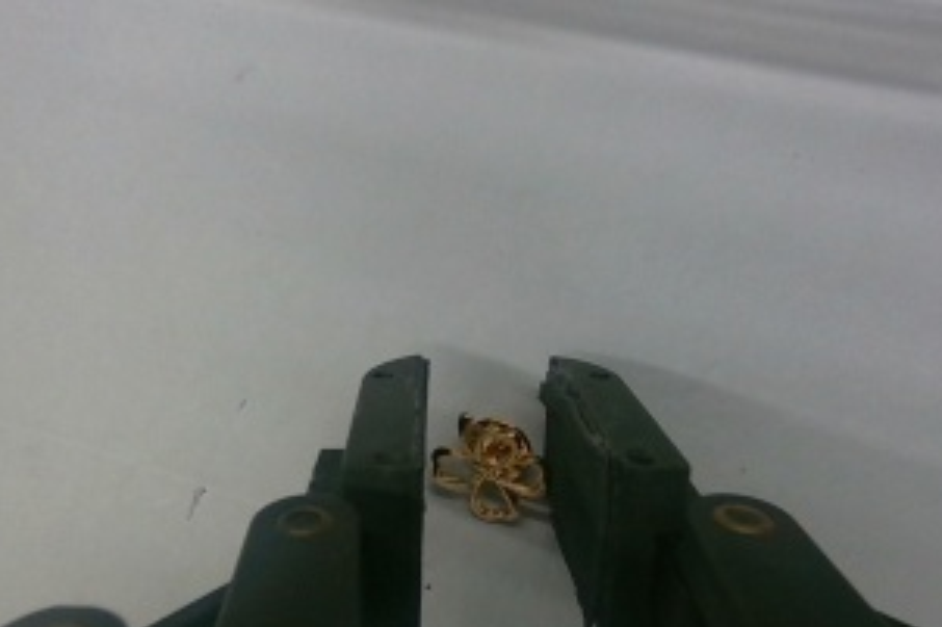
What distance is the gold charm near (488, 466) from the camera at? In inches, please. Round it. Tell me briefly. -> I'd estimate 4 inches.
